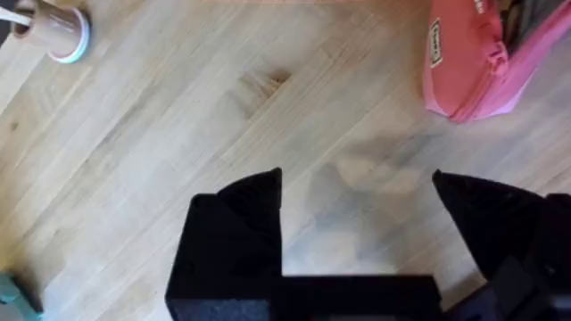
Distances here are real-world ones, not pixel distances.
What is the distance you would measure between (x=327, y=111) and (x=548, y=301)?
25.4 centimetres

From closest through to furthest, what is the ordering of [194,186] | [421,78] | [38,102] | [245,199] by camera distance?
[245,199] → [421,78] → [194,186] → [38,102]

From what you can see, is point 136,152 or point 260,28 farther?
point 136,152

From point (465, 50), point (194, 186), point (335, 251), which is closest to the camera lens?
point (465, 50)

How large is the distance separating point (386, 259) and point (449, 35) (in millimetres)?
215

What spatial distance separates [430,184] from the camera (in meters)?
0.32

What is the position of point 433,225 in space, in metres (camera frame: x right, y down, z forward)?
(0.148, 0.060, 0.320)

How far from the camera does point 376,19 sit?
1.113ft

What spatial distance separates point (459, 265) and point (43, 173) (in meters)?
0.58

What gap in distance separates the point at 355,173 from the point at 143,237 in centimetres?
29.4

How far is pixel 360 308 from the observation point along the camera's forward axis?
0.333ft

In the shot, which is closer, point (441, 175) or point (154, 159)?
point (441, 175)

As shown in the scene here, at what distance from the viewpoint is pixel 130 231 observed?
17.45 inches

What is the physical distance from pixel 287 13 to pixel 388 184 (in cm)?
22.2

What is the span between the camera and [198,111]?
41.1 cm

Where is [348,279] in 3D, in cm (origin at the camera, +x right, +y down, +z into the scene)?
(2.2, 3.9, 10.8)

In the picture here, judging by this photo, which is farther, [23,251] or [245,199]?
[23,251]

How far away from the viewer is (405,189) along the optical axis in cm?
32.8

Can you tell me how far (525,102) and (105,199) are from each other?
1.669ft

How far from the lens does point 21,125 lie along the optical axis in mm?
517

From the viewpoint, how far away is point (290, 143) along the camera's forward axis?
1.212 ft

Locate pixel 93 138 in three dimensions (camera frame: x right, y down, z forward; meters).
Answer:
(-0.273, -0.036, 0.467)

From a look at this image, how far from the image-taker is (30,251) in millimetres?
507
